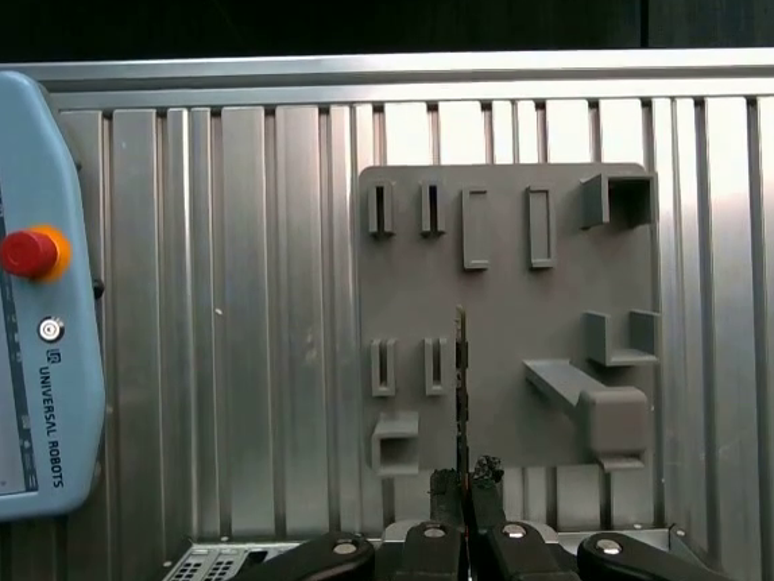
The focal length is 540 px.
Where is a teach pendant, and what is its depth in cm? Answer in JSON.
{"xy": [37, 343], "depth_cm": 34.4}
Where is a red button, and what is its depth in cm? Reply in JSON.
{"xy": [23, 251], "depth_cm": 32.4}
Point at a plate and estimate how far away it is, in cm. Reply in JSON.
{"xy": [537, 332], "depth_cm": 38.2}
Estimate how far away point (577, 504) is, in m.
0.387
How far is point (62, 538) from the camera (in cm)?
38.3
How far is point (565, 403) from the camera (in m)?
0.283
